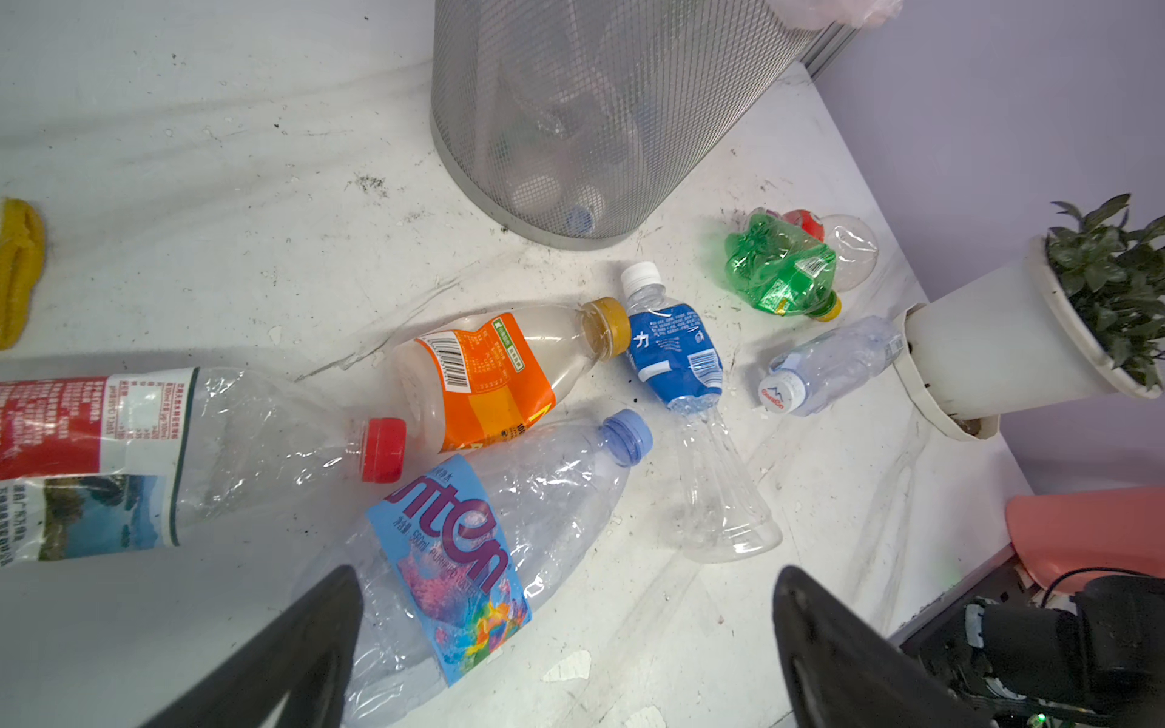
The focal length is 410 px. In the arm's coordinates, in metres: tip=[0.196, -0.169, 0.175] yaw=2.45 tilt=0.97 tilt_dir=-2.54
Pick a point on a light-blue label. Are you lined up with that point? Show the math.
Light-blue label: at (454, 554)
Going straight down, the gripper lands at: (475, 583)
Offset right in the picture ≈ -0.012 m
Offset up in the picture ≈ 0.011 m
Picture right, in the arm's axes = (cos(yaw), sin(yaw)) = (cos(2.45), sin(2.45)) = (-0.770, 0.638)
Picture up, in the arm's axes = (-sin(yaw), cos(yaw)) = (-0.638, -0.770)
Move = offset right · picture right + offset up · picture up = -0.012 · (-0.770, 0.638) + 0.011 · (-0.638, -0.770) = (0.002, -0.016) m
Target = tip + move = (0.196, -0.169) + (0.002, -0.016) = (0.198, -0.185) m
Distance to move = √(0.002² + (-0.016)²) = 0.016 m
Lined up (within 0.02 m)? 0.016 < 0.02, so yes
